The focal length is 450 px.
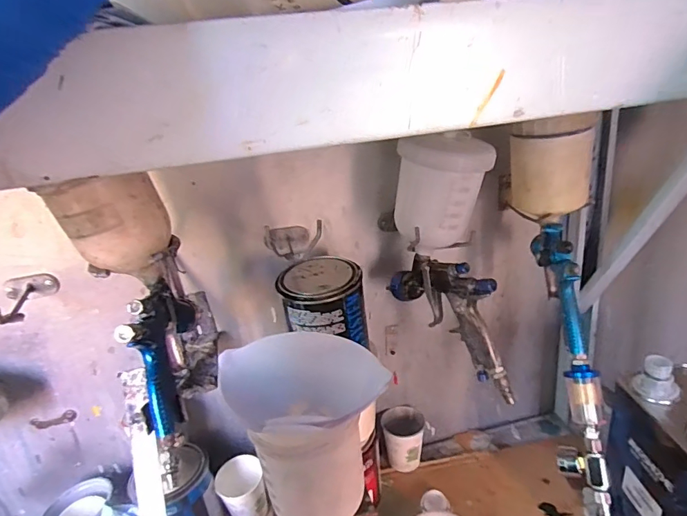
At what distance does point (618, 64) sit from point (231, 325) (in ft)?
1.844

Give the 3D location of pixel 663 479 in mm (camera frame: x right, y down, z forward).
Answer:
(339, 234, 472)

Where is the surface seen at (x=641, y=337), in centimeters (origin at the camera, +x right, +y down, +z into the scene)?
(56.0, 15.0, 83.7)

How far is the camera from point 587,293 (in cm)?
71.4

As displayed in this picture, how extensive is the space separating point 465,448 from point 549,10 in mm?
760

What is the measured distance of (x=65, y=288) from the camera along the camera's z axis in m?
0.582

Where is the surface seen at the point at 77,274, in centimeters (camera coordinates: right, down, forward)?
(-34.4, 2.2, 57.6)

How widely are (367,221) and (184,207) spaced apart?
24.6 cm

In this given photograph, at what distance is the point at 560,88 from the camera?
200 mm

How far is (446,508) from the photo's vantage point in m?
0.675

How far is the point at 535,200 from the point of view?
0.533 metres

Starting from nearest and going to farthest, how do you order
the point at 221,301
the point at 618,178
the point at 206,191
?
the point at 206,191 < the point at 221,301 < the point at 618,178

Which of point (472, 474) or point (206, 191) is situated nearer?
point (206, 191)

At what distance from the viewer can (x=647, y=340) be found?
2.761ft

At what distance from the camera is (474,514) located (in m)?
0.676

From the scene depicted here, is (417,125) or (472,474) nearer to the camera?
(417,125)

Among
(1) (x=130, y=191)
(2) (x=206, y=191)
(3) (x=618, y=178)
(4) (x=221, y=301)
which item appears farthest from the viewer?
(3) (x=618, y=178)

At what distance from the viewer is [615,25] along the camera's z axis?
0.644 feet

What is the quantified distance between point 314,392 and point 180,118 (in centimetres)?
31.0

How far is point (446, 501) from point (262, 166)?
564 mm

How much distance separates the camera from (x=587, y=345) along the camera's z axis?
0.765m

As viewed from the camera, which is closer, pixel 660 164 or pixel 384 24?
pixel 384 24

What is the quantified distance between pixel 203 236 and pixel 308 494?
0.353m
